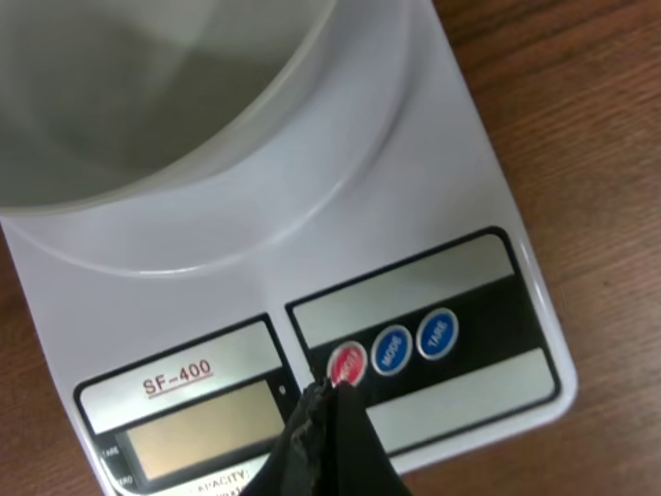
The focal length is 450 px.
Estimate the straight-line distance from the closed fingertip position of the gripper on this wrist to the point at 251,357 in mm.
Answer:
49

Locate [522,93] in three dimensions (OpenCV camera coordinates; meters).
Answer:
(0.065, -0.052, 0.150)

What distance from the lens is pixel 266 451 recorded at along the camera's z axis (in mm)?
138

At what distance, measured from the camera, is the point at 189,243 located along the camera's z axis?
12.5 cm

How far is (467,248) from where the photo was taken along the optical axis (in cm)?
13.0

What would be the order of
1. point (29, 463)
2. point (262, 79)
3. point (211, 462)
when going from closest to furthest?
point (262, 79), point (211, 462), point (29, 463)

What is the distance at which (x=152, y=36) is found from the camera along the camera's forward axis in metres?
0.122

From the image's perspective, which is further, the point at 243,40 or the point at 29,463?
the point at 29,463

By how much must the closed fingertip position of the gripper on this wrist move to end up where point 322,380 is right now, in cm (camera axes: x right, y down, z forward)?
(-0.3, 0.7, 4.1)

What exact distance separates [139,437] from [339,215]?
0.095 m

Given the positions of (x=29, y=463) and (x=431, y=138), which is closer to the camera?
(x=431, y=138)

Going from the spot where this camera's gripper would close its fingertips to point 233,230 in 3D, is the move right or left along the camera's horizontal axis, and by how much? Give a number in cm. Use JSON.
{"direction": "left", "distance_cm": 2.8}

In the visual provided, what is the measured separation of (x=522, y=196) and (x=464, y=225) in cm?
3.3

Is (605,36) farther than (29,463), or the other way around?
(29,463)

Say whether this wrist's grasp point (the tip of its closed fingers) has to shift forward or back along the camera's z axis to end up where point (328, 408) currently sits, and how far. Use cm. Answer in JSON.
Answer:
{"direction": "back", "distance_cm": 1.7}

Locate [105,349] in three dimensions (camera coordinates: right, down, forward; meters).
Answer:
(-0.071, 0.032, 0.141)

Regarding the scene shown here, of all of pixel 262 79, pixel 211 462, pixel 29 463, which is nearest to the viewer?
pixel 262 79

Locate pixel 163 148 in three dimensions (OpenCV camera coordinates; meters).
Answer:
(-0.044, -0.027, 0.120)

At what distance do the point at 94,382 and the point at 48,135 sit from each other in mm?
76

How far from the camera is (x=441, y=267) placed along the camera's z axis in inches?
5.14

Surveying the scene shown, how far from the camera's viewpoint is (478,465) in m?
0.147

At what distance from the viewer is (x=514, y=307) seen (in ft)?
0.425

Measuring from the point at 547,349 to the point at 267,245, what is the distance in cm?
8.7

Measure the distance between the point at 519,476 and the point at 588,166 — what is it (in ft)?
0.345

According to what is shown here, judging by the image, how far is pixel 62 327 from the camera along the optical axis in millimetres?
142

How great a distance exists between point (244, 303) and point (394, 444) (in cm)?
6.3

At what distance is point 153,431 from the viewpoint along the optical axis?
0.142 meters
